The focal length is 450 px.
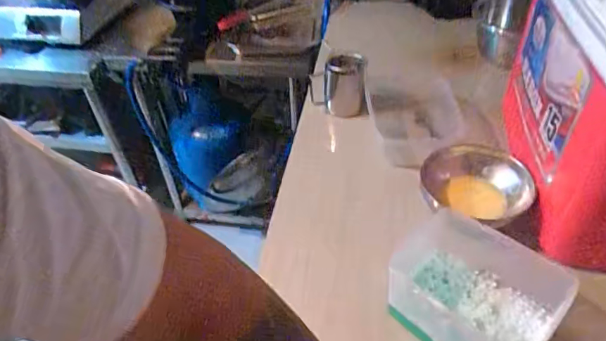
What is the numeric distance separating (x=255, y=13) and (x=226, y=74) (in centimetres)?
18.7

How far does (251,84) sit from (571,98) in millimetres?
918

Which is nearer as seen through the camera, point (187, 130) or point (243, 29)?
point (243, 29)

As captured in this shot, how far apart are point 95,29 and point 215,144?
515 mm

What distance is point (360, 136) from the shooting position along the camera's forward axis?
2.805ft

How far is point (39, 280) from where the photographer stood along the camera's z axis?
0.717ft

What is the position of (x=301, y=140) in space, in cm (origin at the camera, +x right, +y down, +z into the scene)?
(-0.3, -6.1, 93.2)

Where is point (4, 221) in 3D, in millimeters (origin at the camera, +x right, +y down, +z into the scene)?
(-135, 23, 202)

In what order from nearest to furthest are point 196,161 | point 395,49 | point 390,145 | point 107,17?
point 390,145, point 395,49, point 107,17, point 196,161

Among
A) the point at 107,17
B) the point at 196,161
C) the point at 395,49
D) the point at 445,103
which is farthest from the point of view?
the point at 196,161

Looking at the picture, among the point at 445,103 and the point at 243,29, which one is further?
the point at 243,29

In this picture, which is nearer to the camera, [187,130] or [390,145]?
[390,145]

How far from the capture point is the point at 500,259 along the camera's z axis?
0.529 metres

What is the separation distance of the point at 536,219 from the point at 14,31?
4.924 feet

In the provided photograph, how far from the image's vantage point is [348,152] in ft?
2.906

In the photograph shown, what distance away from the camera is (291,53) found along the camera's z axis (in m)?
1.218

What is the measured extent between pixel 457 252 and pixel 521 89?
0.315m

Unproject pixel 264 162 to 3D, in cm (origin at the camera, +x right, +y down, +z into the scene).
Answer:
(-12.9, -2.8, 149.9)

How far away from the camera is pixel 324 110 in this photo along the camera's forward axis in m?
0.887

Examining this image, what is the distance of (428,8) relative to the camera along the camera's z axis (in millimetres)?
1227

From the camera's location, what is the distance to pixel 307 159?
3.100 ft

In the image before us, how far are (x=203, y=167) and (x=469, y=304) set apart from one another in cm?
118.9

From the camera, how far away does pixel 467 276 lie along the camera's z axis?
1.810 feet
